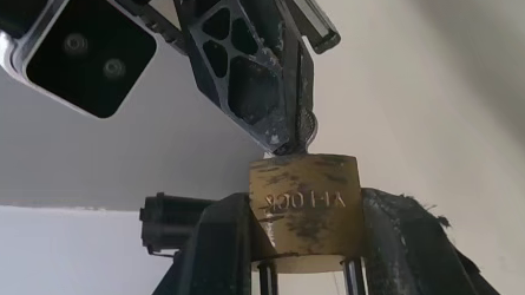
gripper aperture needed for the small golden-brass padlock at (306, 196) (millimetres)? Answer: Roughly 21 mm.
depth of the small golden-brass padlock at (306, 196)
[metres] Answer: Close to 0.093 m.
